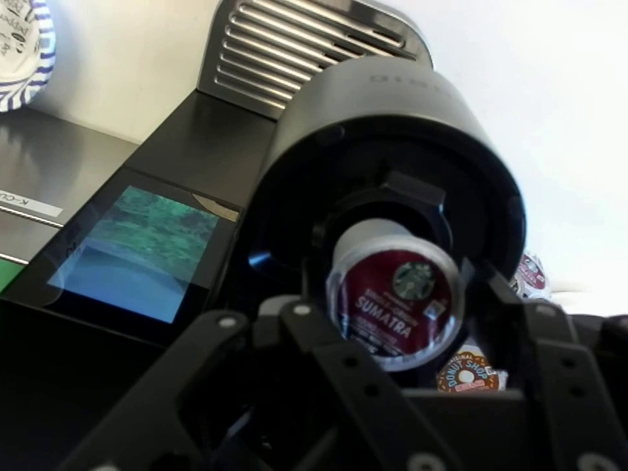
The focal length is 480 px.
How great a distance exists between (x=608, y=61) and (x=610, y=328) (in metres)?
0.410

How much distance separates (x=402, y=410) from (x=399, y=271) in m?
0.078

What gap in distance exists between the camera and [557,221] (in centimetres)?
52.5

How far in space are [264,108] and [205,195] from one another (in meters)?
0.159

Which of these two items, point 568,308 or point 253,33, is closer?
point 253,33

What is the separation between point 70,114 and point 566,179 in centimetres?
51.7

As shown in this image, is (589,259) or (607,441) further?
(589,259)

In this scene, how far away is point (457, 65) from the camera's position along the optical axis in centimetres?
44.5

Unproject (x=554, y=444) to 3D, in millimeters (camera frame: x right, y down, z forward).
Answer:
(37, 32, 74)

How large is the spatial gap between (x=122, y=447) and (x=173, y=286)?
15.9cm

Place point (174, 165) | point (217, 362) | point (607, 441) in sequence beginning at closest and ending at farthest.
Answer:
point (607, 441), point (217, 362), point (174, 165)

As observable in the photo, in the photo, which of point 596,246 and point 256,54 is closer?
point 256,54

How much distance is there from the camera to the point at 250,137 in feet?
1.324

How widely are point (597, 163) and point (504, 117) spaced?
0.111 metres

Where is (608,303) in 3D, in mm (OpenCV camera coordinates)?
(347, 81, 574)

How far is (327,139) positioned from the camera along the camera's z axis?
0.608ft

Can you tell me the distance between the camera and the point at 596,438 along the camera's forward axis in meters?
0.075

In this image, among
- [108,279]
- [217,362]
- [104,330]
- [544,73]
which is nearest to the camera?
[217,362]

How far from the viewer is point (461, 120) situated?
0.191m

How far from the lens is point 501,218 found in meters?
0.198

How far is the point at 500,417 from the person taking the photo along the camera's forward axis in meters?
0.091

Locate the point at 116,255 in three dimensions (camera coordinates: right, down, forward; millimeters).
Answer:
(-98, 10, 235)

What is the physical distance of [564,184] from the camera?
0.501 metres
